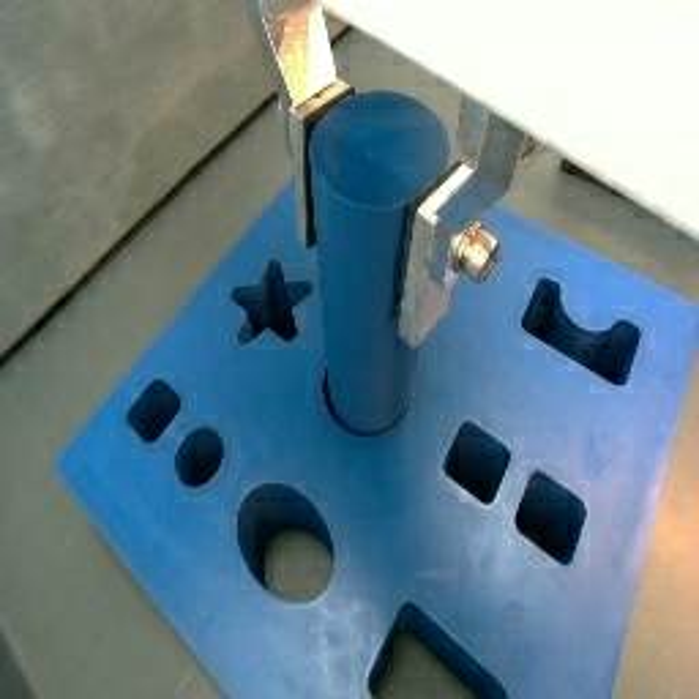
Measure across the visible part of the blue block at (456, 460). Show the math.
Real size ≈ 25.8 cm
Opposite edges: (86, 428), (663, 479)
Size in pixels = sqrt((663 - 86)^2 + (479 - 428)^2) = 579 px
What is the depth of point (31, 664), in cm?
20.6
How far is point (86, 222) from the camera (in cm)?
31.7
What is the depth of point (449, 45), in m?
0.08
